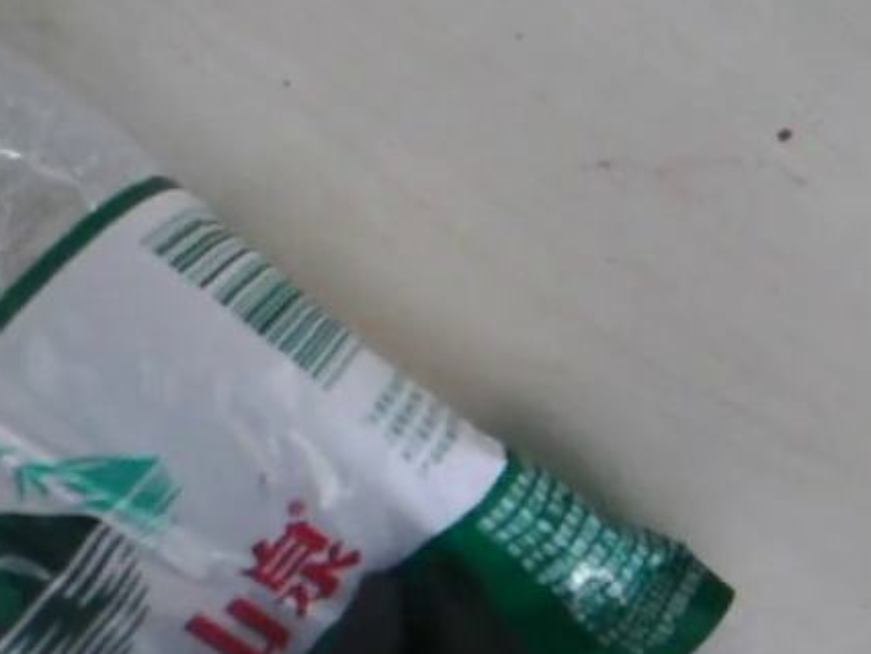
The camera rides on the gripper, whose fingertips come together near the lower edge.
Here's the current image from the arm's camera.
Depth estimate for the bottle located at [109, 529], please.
about 107 mm
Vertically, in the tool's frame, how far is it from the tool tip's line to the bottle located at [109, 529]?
up by 19 mm
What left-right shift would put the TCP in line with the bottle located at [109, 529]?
left by 33 mm
